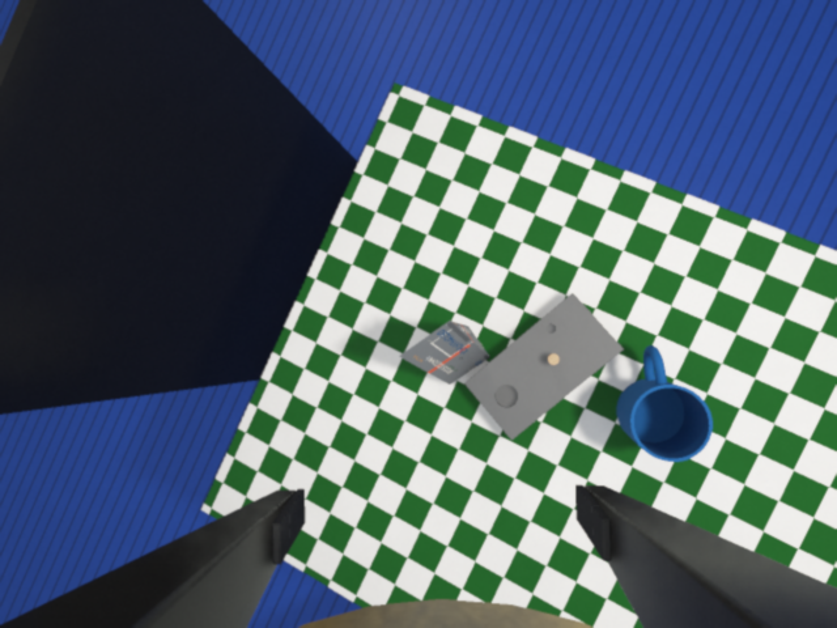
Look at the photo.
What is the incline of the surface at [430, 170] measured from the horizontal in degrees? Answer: 0°.
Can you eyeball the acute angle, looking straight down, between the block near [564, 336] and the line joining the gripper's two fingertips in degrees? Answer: 39°.
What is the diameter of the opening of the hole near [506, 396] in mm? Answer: 25 millimeters.
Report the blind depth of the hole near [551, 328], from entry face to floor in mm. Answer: 5 millimeters.
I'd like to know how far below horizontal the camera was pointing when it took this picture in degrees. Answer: 78°.
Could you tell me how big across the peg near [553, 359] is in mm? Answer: 12 millimeters.
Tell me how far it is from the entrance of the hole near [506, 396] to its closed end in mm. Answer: 7 millimeters.
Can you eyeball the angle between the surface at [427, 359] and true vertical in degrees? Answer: 16°.
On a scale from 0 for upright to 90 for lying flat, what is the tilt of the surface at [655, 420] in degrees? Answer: 90°.
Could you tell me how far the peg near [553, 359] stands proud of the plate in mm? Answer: 15 millimeters.
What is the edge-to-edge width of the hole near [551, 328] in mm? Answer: 10 millimeters.
